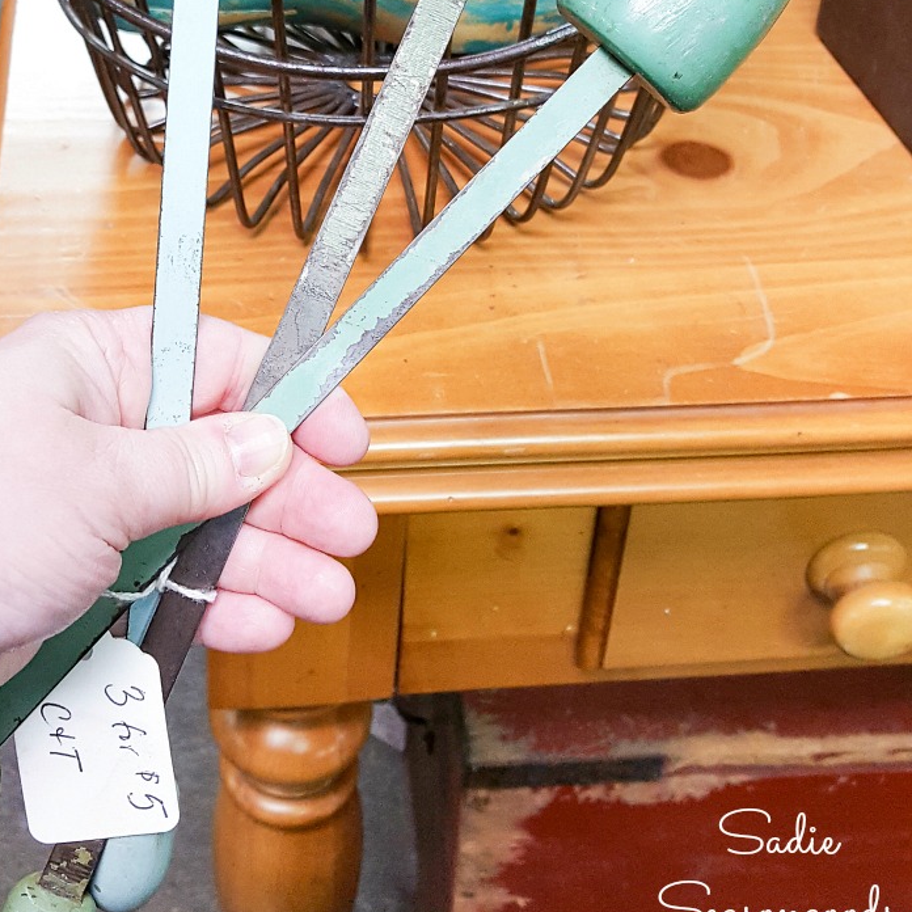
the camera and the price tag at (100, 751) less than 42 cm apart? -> Nope
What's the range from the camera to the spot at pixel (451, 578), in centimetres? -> Around 71 cm
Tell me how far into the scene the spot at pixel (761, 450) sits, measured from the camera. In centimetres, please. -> Around 66 cm
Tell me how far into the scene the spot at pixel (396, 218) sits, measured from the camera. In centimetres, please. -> Around 73 cm
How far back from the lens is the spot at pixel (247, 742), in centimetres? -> Around 77 cm
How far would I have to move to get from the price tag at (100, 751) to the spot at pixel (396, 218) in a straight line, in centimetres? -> Around 23 cm
